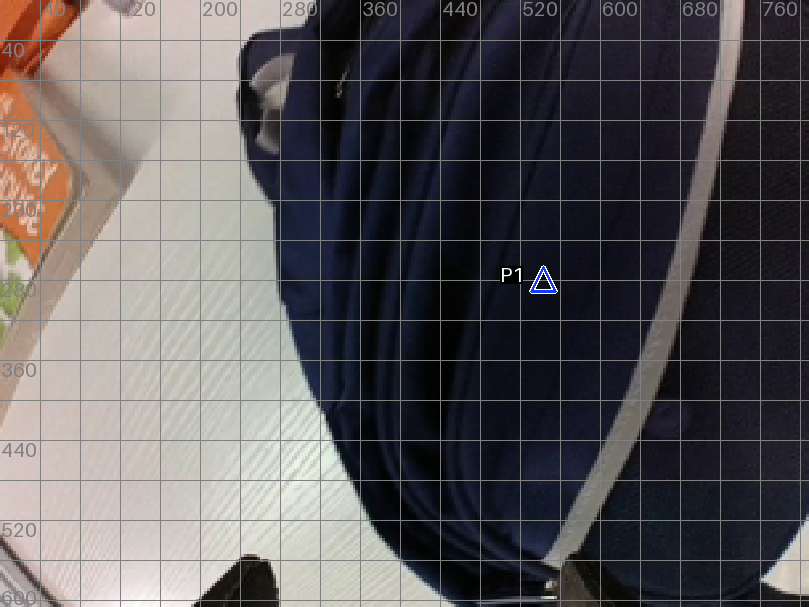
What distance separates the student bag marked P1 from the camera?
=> Approximately 134 millimetres.
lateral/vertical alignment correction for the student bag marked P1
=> Move the gripper 33 millimetres right and 42 millimetres up.
